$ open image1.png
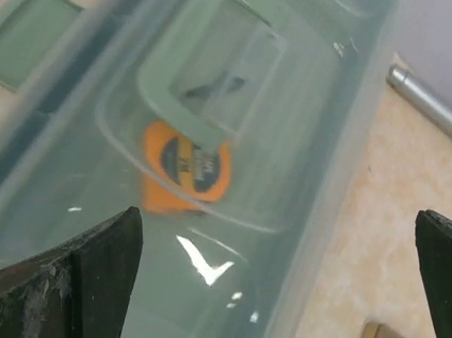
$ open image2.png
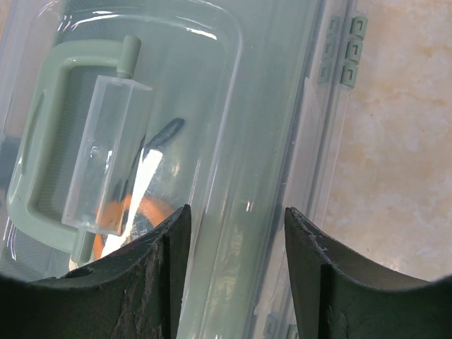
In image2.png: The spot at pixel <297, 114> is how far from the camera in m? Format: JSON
{"result_m": 0.140}
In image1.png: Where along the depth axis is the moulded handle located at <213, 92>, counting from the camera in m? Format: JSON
{"result_m": 0.279}
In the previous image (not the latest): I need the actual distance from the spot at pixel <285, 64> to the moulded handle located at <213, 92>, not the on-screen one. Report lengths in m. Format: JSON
{"result_m": 0.059}
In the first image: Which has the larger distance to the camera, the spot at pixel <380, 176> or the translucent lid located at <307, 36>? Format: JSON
{"result": "spot at pixel <380, 176>"}
